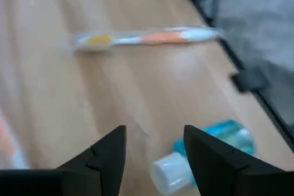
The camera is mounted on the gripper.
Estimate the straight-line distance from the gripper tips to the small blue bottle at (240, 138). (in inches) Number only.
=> 3.5
